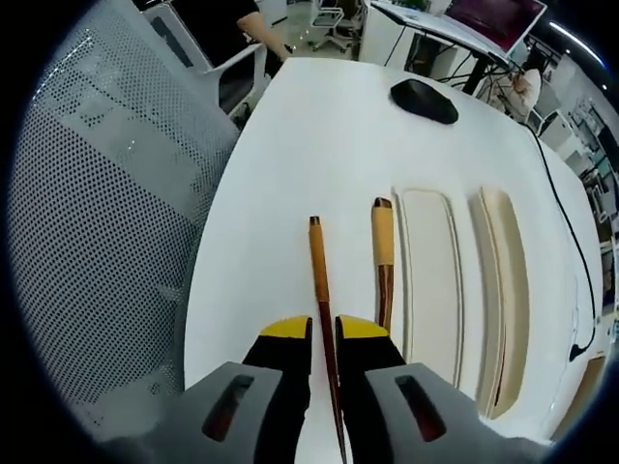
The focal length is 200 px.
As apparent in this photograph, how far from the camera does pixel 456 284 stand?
139mm

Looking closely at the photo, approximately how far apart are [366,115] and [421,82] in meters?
0.110

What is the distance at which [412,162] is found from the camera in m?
0.185

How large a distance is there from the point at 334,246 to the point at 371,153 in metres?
0.102

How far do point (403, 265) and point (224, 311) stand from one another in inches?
5.46

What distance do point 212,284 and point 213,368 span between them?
6.8 centimetres

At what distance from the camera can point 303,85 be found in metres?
0.236

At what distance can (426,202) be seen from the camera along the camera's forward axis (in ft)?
0.547

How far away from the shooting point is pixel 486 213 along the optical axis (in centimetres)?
15.5

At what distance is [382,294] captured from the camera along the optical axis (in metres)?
0.134

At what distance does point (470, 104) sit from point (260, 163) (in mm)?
388

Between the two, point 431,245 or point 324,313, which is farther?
point 431,245

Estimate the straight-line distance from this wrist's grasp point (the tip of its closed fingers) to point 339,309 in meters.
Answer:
0.006

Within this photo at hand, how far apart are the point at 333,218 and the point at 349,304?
0.066 metres

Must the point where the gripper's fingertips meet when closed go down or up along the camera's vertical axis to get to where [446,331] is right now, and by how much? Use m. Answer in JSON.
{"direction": "down", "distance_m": 0.029}

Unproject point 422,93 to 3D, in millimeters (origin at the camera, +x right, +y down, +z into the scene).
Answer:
(133, -174, 203)

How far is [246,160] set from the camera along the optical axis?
180 mm

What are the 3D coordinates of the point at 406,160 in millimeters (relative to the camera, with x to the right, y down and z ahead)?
(86, -65, 186)

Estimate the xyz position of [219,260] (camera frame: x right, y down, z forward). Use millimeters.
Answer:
(-79, 27, 143)

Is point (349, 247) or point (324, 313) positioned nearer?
point (324, 313)

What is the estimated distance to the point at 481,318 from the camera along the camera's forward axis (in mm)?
126

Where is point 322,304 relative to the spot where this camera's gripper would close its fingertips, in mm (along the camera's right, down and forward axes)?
(-10, -2, 4)

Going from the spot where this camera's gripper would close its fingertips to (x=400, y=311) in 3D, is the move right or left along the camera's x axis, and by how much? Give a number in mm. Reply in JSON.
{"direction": "right", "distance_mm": 47}

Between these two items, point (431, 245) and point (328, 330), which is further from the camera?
point (431, 245)

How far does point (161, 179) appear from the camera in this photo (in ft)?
0.431
